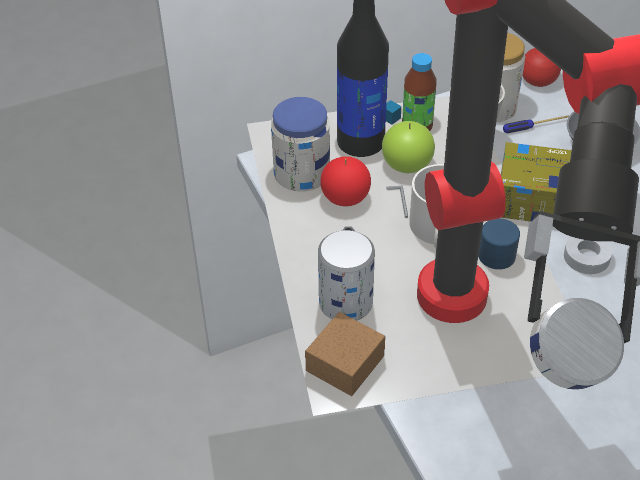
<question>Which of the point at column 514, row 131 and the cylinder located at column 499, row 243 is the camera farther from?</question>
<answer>The point at column 514, row 131</answer>
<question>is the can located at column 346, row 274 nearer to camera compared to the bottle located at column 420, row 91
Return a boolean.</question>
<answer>True</answer>
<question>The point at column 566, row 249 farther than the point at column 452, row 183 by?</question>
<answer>About 0.22 m</answer>
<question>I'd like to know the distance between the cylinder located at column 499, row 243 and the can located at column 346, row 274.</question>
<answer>About 0.24 m</answer>
